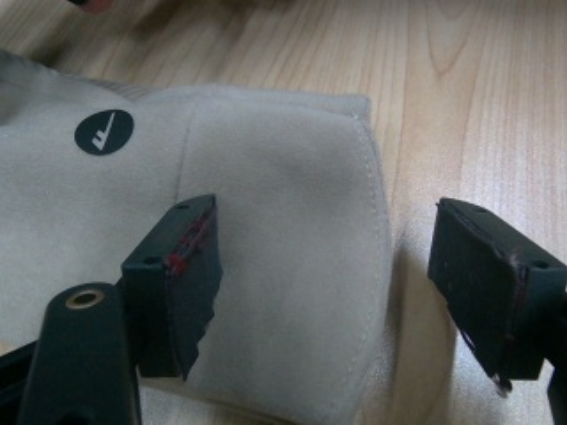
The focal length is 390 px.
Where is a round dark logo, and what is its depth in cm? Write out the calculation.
Position in the image: (114, 135)
Edges: (78, 145), (132, 118)
Apparent size = sqrt((132 - 78)**2 + (145 - 118)**2) = 60 px
Real size ~ 1.6 cm
Depth = focal length * real size / apparent size = 390 * 1.6 / 60 = 10.4 cm
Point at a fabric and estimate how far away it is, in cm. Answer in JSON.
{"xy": [36, 209], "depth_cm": 9.9}
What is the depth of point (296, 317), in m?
0.09
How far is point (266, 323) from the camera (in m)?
0.09
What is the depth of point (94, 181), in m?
0.10
